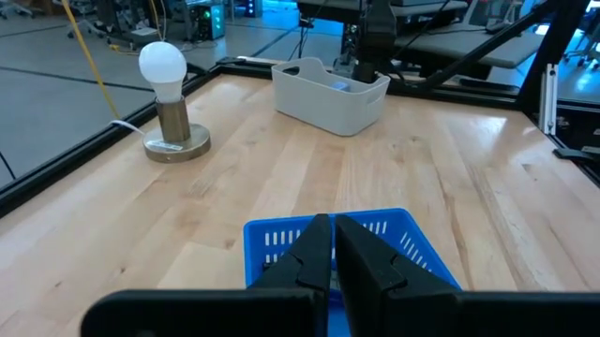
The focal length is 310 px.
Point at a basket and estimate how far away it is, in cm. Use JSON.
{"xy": [334, 102], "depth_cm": 50.5}
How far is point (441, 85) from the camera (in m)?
0.759
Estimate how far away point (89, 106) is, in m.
2.634
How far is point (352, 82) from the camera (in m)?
0.615
